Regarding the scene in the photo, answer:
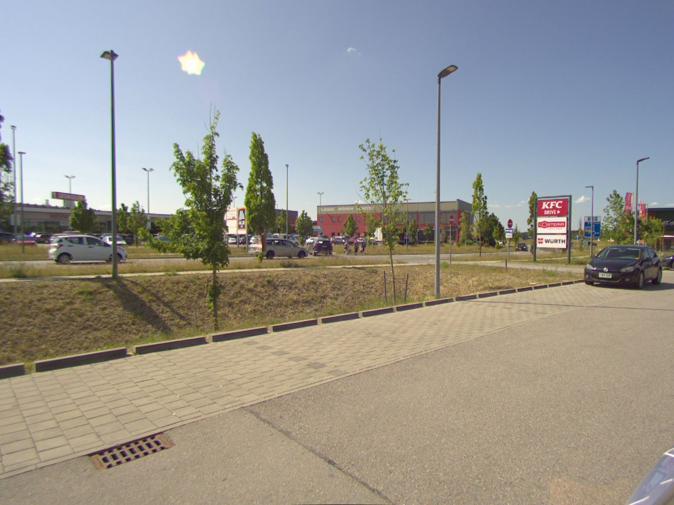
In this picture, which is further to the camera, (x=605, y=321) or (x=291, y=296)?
(x=291, y=296)

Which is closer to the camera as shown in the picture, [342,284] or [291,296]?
[291,296]

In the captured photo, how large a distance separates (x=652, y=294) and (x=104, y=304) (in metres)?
16.2

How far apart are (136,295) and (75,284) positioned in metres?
1.70

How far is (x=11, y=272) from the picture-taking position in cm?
1468

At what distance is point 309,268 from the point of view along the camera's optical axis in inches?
806

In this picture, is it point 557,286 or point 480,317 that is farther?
point 557,286

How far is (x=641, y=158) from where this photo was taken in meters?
22.7

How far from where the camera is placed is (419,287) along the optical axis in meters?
18.6

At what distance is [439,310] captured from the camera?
9.48 meters

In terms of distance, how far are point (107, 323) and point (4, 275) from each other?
232 inches

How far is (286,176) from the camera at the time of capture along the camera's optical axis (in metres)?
54.3

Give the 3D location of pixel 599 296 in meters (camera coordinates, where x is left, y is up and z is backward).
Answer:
(-7.60, -1.21, -12.02)

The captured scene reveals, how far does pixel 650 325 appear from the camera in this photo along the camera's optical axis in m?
7.68

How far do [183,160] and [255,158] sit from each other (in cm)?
1139

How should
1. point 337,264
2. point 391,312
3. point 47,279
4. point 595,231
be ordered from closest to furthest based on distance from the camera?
point 391,312 < point 47,279 < point 337,264 < point 595,231

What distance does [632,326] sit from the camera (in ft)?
24.6

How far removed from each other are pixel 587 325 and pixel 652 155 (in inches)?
799

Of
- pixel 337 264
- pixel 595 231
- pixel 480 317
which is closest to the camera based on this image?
pixel 480 317

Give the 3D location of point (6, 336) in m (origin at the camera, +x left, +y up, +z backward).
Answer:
(7.83, -1.93, -10.03)

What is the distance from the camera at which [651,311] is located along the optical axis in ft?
30.5

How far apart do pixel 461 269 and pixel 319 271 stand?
728 cm

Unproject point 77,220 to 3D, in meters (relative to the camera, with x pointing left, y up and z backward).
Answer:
(24.05, 2.90, -39.05)
